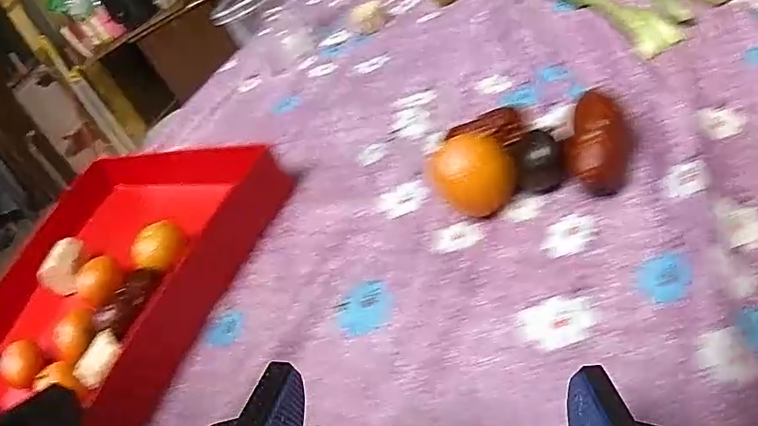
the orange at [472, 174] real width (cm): 3.8
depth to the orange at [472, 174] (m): 0.217
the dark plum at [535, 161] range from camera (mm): 221
